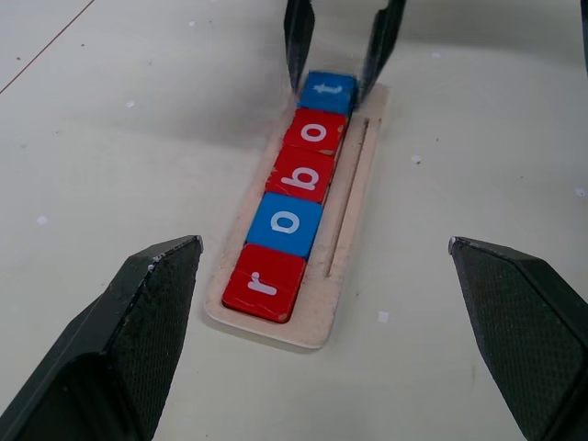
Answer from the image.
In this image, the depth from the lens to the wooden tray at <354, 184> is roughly 0.193m.
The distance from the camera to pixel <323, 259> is 0.172m.
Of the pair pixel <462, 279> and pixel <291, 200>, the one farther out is pixel <291, 200>.
